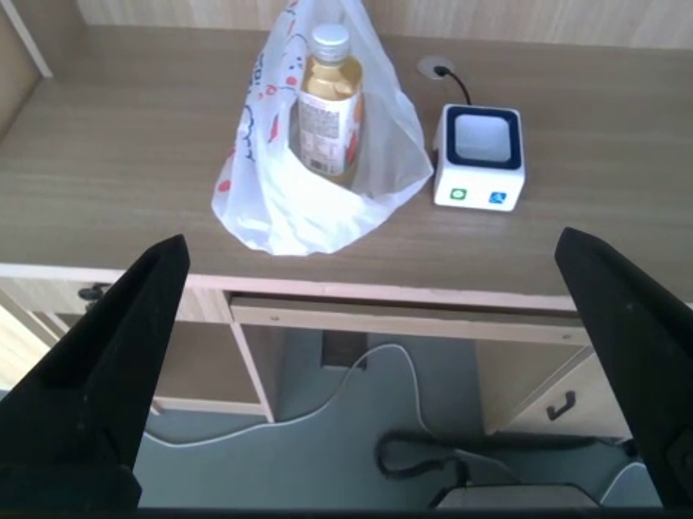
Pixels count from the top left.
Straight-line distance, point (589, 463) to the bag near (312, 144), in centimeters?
100.1
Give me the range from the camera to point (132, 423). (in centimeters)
9.3
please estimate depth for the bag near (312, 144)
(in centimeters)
55.1
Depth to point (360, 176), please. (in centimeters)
58.9
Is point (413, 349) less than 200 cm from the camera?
yep
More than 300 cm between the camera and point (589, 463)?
nope
